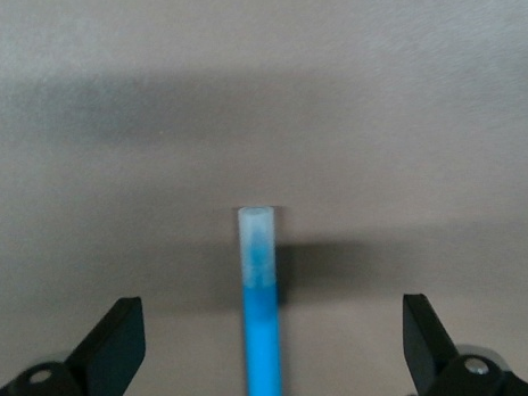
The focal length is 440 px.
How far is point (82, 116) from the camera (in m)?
0.200
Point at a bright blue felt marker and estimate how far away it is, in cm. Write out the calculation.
Position in the image: (256, 220)
Opposite edges: (244, 311), (277, 309)
Span in the image = √((277 - 244)² + (311 - 309)²) = 33 px
Physical span ≈ 1.5 cm
Depth = focal length · physical span / span in the image = 440 · 1.5 / 33 = 20.0 cm
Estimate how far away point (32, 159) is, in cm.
20.3
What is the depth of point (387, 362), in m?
0.215
